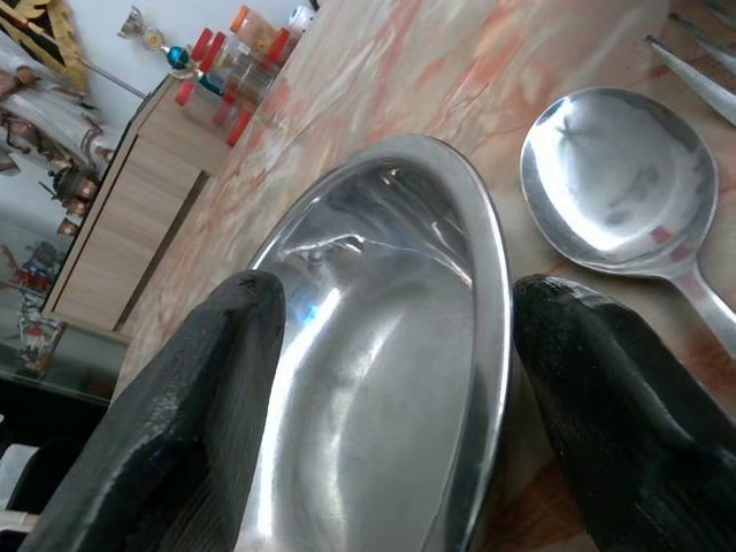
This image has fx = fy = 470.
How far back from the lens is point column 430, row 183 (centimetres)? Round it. The depth is 12cm.
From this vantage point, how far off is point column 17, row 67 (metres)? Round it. Close to 1.24m.
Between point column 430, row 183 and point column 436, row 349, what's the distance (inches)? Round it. About 2in.
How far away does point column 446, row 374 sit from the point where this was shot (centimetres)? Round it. Its depth is about 14cm.
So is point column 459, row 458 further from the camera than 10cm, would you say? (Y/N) N
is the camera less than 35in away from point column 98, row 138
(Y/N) N
